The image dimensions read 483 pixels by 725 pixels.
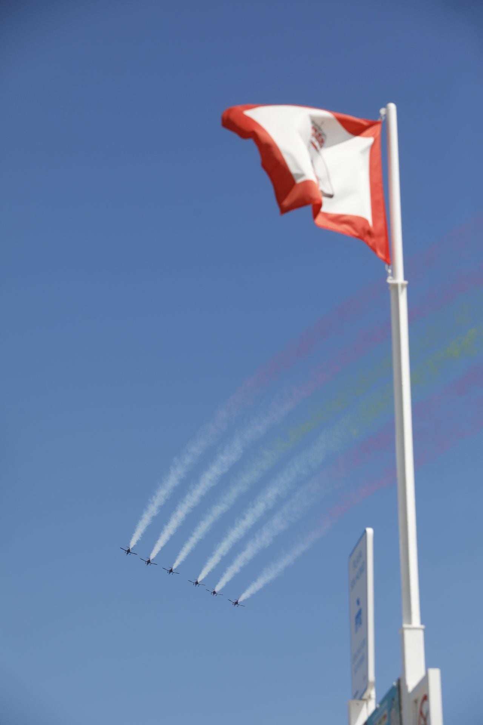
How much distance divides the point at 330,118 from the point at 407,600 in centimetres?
1062

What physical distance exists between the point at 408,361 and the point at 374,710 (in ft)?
22.6

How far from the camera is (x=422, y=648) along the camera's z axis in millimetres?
15797

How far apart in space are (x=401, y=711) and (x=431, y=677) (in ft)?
7.43

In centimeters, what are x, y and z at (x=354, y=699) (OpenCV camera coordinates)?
(243, 726, 1953)

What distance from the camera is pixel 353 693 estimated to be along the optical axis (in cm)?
2002

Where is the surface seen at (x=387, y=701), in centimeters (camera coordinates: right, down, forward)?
(264, 613, 1638)

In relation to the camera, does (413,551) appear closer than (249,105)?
Yes

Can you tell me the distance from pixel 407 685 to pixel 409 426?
16.0 feet

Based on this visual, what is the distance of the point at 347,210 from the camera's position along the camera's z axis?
778 inches

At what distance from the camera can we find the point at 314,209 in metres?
19.3

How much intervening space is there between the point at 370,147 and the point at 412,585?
9.89 metres

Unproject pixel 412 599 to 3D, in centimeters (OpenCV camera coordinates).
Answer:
(307, 426, 1628)

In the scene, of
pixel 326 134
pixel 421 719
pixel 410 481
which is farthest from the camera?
pixel 326 134

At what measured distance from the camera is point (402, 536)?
666 inches

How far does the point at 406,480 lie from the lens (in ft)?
56.5

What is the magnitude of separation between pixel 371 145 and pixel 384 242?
244 centimetres

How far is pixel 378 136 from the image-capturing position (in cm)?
2086

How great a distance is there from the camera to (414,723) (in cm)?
1455

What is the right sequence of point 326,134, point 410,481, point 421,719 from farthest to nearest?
point 326,134
point 410,481
point 421,719

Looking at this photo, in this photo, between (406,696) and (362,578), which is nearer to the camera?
(406,696)

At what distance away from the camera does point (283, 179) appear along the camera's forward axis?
19.5 meters
